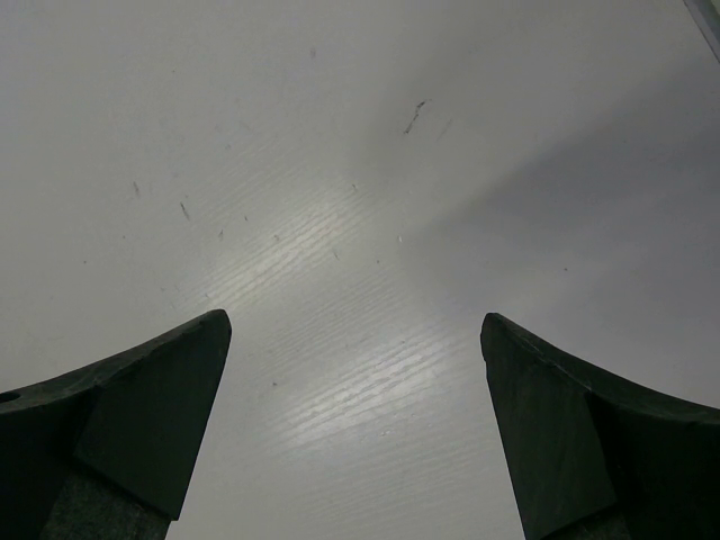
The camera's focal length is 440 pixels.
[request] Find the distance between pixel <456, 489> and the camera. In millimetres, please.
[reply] ~261 mm
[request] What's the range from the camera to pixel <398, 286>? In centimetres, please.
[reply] ~24.4 cm
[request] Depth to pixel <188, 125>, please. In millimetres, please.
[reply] ~258 mm
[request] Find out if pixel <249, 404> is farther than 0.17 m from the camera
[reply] yes
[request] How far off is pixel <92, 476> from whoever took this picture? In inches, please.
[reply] ~3.1 in
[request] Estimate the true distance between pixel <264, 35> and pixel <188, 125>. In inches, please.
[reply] ~2.7 in
